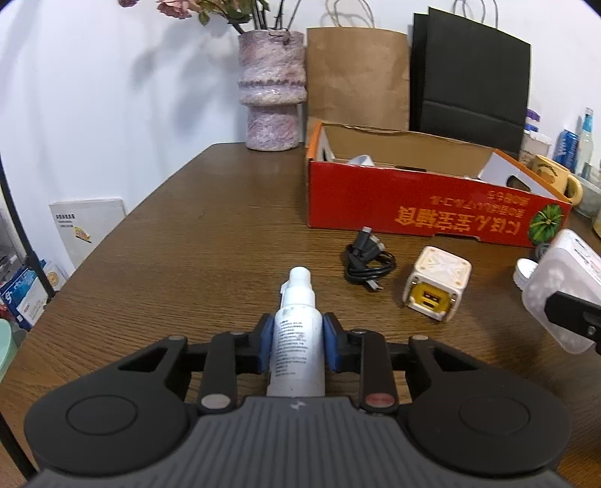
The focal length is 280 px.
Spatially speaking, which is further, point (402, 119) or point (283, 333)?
point (402, 119)

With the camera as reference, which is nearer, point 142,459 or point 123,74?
point 142,459

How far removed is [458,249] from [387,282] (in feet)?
0.342

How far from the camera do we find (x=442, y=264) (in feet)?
0.602

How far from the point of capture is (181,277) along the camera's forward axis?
0.724 ft

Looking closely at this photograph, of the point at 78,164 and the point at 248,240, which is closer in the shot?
the point at 248,240

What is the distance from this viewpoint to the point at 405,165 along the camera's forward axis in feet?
1.474

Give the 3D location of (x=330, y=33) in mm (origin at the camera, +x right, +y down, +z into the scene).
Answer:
(62, -432, 431)

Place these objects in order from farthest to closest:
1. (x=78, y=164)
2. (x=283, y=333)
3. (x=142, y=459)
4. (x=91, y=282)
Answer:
(x=78, y=164)
(x=91, y=282)
(x=283, y=333)
(x=142, y=459)

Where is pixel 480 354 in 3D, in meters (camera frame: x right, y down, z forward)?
(0.126, 0.072, 0.154)

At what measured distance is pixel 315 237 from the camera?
0.270 metres

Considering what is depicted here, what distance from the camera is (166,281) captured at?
0.713 feet

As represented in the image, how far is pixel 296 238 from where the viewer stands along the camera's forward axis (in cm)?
26.9

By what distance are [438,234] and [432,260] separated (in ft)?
0.332

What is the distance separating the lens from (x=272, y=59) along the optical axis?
40.7 cm

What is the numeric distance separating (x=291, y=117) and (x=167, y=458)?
1.813ft

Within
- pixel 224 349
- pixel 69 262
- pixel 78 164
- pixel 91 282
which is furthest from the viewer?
pixel 69 262

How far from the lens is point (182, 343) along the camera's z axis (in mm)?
88

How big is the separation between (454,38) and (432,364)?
574 millimetres

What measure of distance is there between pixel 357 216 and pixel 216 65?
525 millimetres

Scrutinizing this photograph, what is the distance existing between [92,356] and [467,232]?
360 mm

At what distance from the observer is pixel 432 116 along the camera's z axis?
0.446 m

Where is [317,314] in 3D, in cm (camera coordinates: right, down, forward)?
(1.0, 3.3, 14.4)
